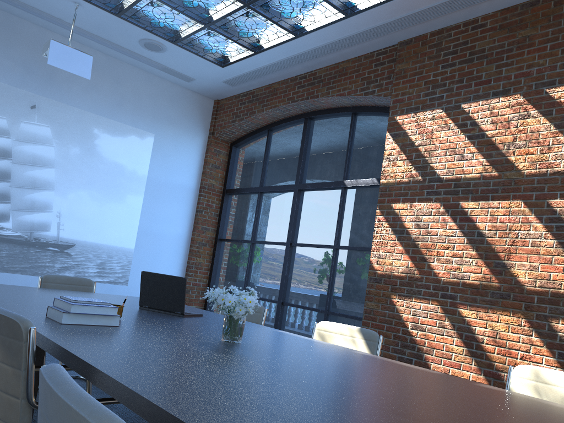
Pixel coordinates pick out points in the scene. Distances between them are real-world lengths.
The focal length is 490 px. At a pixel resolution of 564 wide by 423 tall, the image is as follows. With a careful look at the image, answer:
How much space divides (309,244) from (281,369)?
15.2 ft

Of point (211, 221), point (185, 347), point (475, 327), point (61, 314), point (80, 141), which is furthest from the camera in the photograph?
point (211, 221)

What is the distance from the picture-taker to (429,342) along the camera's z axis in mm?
4562

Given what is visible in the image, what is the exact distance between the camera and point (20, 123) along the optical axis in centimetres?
630

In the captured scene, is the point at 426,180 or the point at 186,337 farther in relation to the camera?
the point at 426,180

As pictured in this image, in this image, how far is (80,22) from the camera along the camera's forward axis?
243 inches

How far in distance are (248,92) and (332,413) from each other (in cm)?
677

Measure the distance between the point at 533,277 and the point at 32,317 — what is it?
11.9 feet

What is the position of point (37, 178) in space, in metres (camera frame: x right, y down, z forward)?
(-3.23, -0.69, 6.45)

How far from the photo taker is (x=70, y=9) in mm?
5846

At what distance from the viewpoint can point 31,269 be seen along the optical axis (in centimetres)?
643

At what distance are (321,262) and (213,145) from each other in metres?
3.02

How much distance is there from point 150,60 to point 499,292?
5525 mm

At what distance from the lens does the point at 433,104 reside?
4996mm

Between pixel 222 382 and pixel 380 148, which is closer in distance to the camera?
pixel 222 382

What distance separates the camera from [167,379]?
5.06ft

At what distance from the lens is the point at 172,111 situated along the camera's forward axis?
7741 mm

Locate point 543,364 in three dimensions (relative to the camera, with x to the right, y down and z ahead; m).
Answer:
(2.05, 1.05, 3.81)

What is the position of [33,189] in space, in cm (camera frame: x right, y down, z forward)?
(-327, -54, 642)

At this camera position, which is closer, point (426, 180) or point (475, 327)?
point (475, 327)

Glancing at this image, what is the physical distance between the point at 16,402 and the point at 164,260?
20.2ft

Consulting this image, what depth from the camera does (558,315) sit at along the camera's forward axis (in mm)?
3797

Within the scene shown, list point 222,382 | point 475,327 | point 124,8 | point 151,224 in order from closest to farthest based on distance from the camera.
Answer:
1. point 222,382
2. point 475,327
3. point 124,8
4. point 151,224
